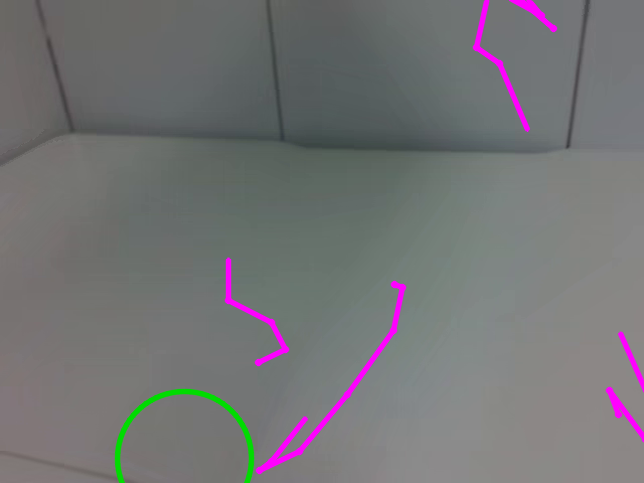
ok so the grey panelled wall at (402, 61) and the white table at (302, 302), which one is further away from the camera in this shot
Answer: the grey panelled wall
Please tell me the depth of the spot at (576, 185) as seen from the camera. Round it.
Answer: approximately 70 centimetres
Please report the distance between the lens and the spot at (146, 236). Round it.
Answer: approximately 68 centimetres
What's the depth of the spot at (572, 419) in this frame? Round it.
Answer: approximately 40 centimetres
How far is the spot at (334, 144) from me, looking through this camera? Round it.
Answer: approximately 89 centimetres
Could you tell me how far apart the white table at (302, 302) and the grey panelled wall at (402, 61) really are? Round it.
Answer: approximately 40 centimetres
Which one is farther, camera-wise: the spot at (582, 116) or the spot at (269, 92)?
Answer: the spot at (269, 92)
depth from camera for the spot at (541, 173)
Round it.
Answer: approximately 74 centimetres
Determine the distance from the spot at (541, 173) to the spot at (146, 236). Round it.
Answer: approximately 47 centimetres
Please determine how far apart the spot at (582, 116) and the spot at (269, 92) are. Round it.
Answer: approximately 42 centimetres
